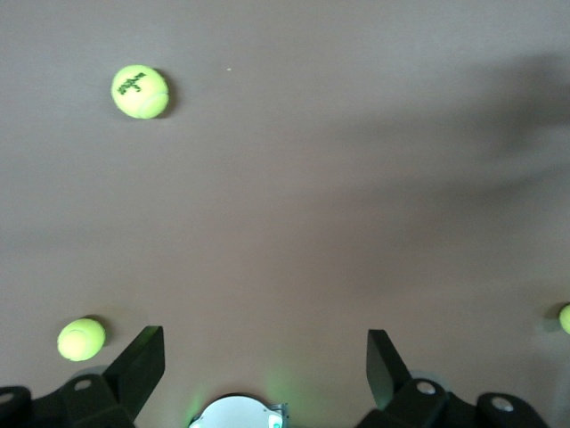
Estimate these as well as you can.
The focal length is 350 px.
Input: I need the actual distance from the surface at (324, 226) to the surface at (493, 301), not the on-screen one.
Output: 37.9 centimetres
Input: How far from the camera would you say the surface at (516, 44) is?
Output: 51.5 centimetres
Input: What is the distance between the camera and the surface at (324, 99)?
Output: 51.8 centimetres
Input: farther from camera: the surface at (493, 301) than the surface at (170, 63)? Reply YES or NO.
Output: YES
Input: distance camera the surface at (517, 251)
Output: 63.3 centimetres
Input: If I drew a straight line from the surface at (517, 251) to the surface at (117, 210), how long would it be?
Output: 70.5 centimetres
